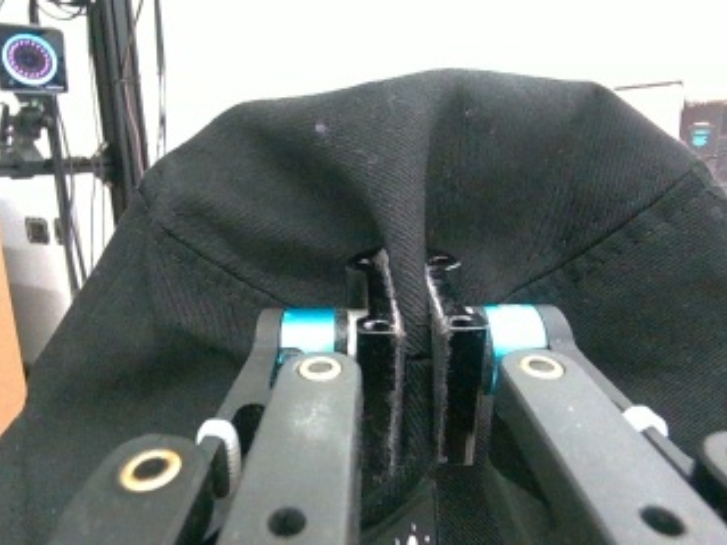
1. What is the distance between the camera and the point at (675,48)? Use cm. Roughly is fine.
152 cm
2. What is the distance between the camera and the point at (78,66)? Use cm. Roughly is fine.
110 cm
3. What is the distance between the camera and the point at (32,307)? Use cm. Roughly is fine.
191 cm
